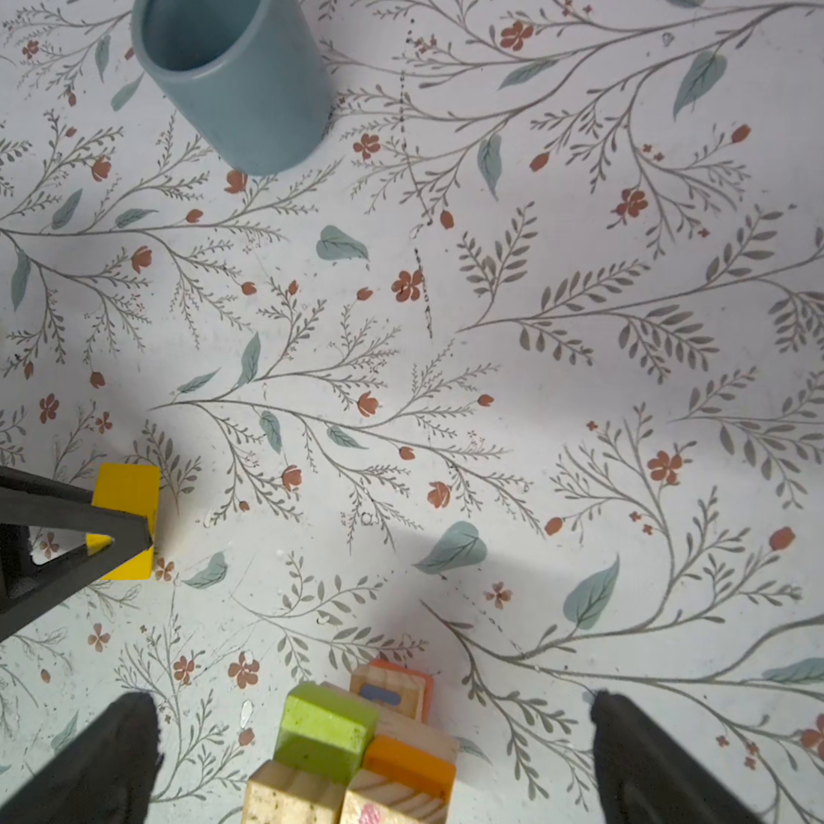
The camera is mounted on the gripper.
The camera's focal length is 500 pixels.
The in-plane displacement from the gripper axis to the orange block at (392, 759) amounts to 1 cm to the right and 7 cm down.
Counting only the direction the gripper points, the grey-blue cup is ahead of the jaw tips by 20 cm.
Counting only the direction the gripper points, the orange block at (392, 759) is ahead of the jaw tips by 4 cm.
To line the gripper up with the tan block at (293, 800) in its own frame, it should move 2 cm to the left and 7 cm down.
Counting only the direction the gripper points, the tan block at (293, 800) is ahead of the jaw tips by 3 cm.
